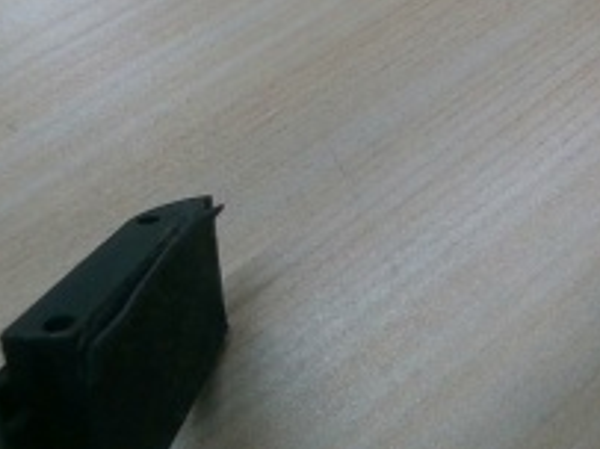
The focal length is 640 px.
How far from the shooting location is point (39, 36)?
147mm

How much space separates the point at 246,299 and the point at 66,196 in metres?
0.041

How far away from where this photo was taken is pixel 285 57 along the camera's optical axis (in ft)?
0.446

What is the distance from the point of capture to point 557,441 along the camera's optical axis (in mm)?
96

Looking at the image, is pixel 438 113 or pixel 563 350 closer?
pixel 563 350

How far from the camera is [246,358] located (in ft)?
0.360

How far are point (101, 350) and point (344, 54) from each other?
87 mm

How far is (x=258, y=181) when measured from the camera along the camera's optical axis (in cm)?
12.4

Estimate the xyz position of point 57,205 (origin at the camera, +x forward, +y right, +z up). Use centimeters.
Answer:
(12.7, -4.3, 0.4)

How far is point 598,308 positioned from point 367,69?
6.6cm

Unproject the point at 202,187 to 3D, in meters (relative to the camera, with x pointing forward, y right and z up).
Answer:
(0.125, -0.017, 0.007)

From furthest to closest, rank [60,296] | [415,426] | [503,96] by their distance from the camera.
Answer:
[503,96] → [415,426] → [60,296]

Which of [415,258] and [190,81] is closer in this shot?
[415,258]

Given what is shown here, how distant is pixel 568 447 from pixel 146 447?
2.45 inches

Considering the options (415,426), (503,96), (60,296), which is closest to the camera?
(60,296)

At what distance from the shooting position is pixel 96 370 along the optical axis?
6.6cm

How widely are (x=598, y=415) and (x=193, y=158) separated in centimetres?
8.6

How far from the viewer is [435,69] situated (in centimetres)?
13.0

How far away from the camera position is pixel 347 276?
11.3cm

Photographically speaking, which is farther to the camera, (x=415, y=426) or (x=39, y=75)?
(x=39, y=75)

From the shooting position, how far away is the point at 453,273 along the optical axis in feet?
0.363

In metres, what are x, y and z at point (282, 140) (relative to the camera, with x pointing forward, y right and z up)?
(0.127, -0.003, 0.017)

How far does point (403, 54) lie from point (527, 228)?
0.046m
